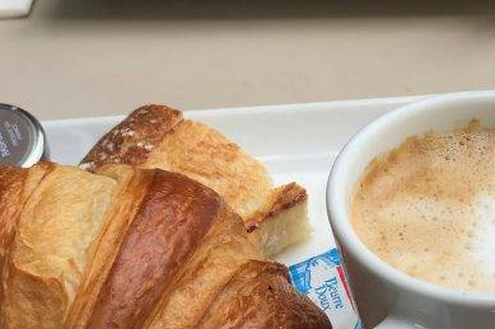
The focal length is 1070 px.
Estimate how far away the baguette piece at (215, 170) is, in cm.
33.3
